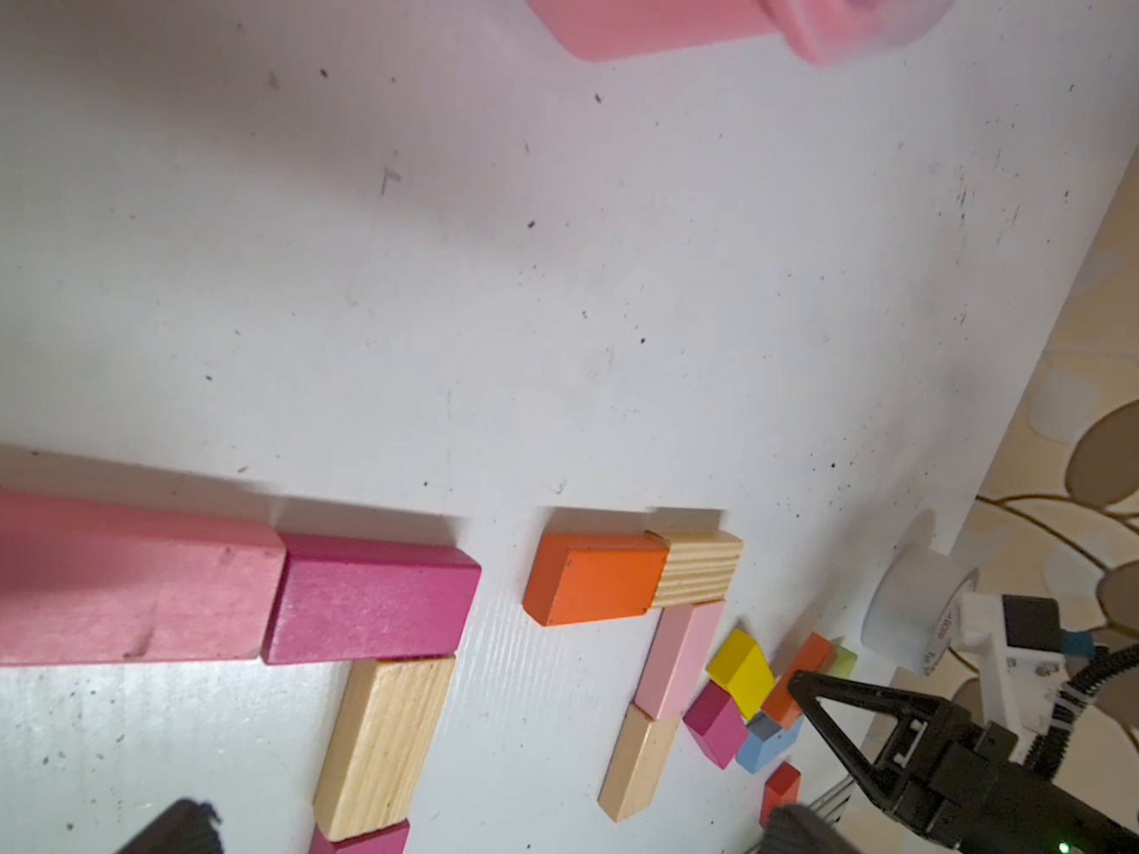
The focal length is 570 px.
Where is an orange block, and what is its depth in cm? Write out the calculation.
Position in the image: (596, 578)
Edges: (593, 620), (596, 536)
Size in the image = sqrt((596 - 593)^2 + (620 - 536)^2) = 84 px
Actual size ≈ 3.2 cm
Depth = focal length * actual size / size in the image = 570 * 3.2 / 84 = 21.7 cm
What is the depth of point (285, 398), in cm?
13.7
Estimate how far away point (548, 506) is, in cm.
20.4
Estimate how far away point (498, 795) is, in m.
0.248
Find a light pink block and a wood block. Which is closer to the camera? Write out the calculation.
Light pink block: pixel (687, 627), depth ≈ 26.9 cm
Wood block: pixel (373, 599), depth ≈ 15.4 cm
Compare the depths: 15.4 < 26.9
Closer: wood block
